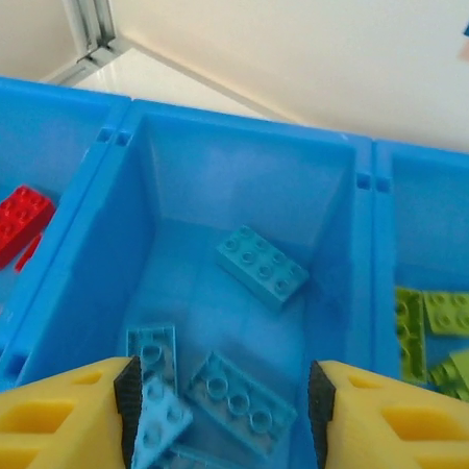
Which direction, right or left, would a robot push the small green brick seen at 457,314 to get it to the light blue brick seen at 151,341?
Answer:
left
The light blue lego seen at 246,254 is where the light blue brick seen at 151,341 has to end up. Which way does it move, left or right?
Answer:
right
With the light blue brick seen at 151,341 as the fixed target, is the light blue lego seen at 246,254 moved down or up in the image?
Answer:
down
Hey, quick question: would the light blue lego seen at 246,254 be narrow enough for the gripper if the fingers open to 0.015 meters? True or false?
Answer:
false
